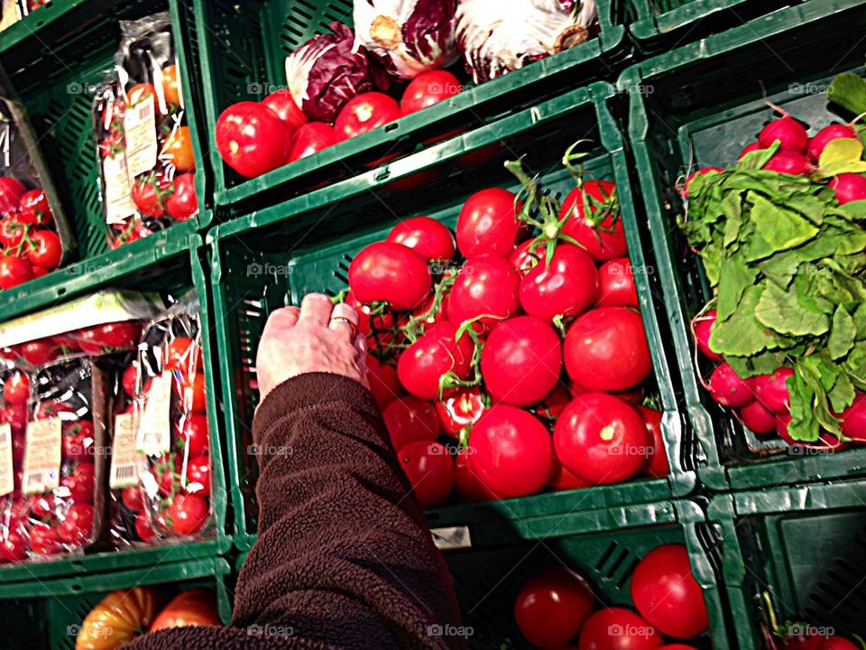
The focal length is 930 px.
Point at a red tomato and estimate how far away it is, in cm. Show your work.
Position in the image: (669, 592)
Edges: (650, 551), (689, 637)
Size in the image = sqrt((689 - 650)^2 + (637 - 551)^2) = 94 px
Actual size ≈ 7.0 cm
Depth = focal length * actual size / size in the image = 930 * 7.0 / 94 = 69.3 cm
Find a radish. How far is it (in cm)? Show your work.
Position in the image: (784, 134)
Edges: (760, 132), (808, 138)
Size in the image = sqrt((808 - 760)^2 + (138 - 132)^2) = 48 px
Actual size ≈ 3.5 cm
Depth = focal length * actual size / size in the image = 930 * 3.5 / 48 = 67.8 cm
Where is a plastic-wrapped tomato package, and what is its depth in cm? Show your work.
Position in the image: (172, 428)
Edges: (172, 307), (172, 538)
Size in the image = 538 - 307 = 231 px
Actual size ≈ 21.7 cm
Depth = focal length * actual size / size in the image = 930 * 21.7 / 231 = 87.4 cm
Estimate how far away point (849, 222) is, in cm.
60.2
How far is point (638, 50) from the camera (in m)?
0.669
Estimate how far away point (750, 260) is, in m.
0.623
